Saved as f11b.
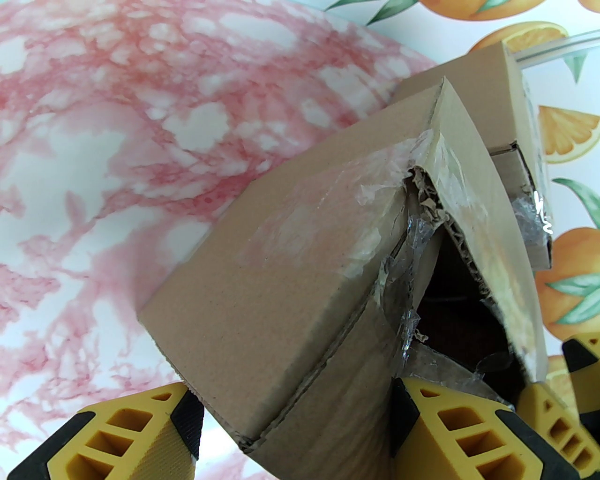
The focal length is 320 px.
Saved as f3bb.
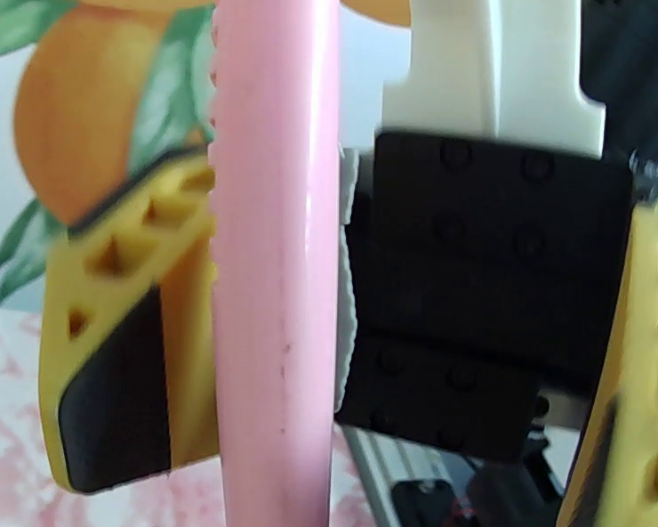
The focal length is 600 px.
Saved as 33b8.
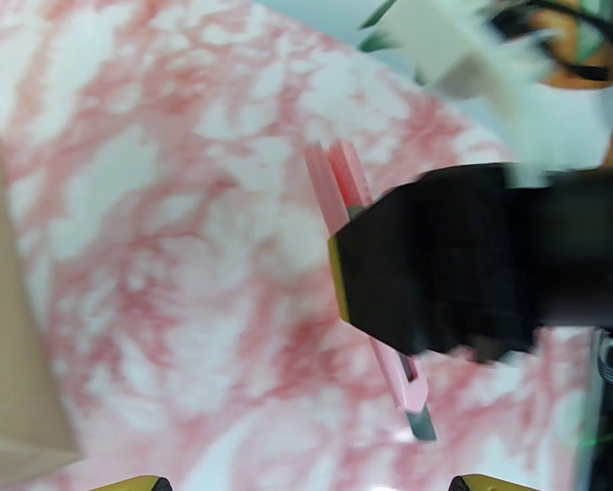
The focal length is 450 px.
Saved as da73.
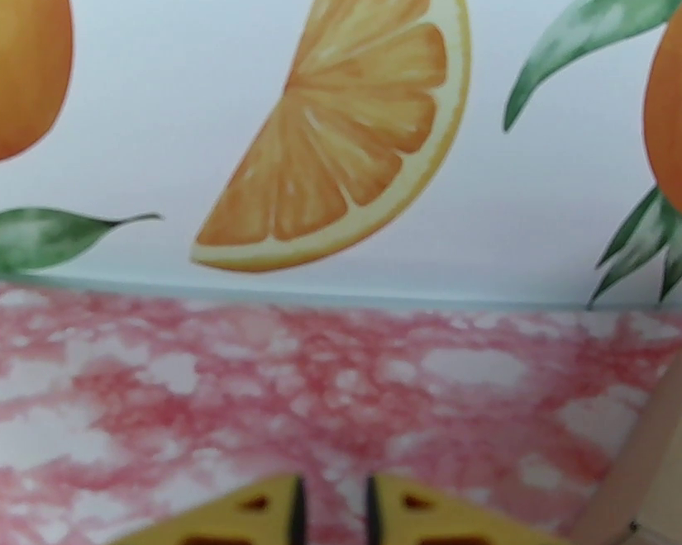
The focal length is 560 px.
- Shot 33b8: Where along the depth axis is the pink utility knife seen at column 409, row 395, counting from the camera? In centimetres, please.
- I'd say 21.3 centimetres.
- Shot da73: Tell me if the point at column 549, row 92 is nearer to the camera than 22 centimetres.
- no
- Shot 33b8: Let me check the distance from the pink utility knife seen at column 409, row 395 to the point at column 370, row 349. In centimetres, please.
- Around 7.3 centimetres, point to point.
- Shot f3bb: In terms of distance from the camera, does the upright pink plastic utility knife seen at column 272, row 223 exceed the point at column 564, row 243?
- no
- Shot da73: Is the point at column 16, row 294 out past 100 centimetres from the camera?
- no
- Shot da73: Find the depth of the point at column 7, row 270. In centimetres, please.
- Close to 53.9 centimetres.
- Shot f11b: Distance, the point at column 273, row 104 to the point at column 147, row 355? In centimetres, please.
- It comes to 21.9 centimetres.
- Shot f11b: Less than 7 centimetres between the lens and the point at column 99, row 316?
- no
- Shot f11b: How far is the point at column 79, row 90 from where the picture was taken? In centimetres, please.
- I'd say 16.2 centimetres.
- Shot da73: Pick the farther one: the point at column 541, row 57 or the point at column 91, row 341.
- The point at column 91, row 341, I'd say.
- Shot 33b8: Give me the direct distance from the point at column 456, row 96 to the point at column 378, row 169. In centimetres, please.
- I'd say 19.6 centimetres.
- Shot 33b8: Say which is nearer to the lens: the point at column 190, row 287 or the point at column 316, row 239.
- I'd say the point at column 190, row 287.
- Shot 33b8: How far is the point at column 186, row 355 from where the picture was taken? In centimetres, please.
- 24.5 centimetres, roughly.
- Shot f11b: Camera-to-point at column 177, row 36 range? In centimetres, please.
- 20.7 centimetres or so.
